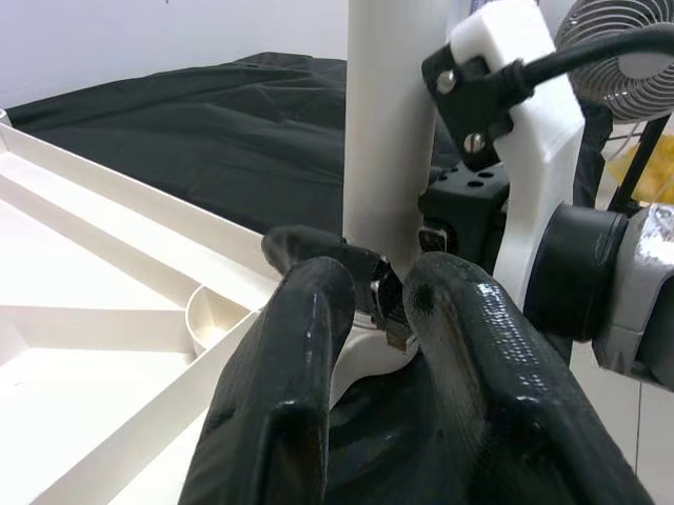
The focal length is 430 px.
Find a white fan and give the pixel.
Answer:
[621,63]

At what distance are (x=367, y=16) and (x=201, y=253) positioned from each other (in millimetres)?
161

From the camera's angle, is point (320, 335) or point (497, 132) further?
point (497, 132)

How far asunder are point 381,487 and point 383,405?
4.1cm

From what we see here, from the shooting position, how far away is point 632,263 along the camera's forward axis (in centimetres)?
11.8

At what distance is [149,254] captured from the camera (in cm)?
24.6

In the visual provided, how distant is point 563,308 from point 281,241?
0.369 ft

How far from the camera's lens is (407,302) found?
10.0cm

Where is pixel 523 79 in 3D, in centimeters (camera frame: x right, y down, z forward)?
(4.6, -4.3, 10.7)

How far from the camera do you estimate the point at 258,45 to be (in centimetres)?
81.7

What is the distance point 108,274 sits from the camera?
26.2cm

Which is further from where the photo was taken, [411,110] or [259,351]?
[411,110]

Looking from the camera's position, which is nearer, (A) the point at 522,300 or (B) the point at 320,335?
(B) the point at 320,335

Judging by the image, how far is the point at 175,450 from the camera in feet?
0.541

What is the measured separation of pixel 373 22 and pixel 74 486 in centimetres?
18.3

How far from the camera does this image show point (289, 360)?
0.062m

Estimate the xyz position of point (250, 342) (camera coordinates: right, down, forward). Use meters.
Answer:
(-0.015, 0.014, 0.069)

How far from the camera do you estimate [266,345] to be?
0.212 ft
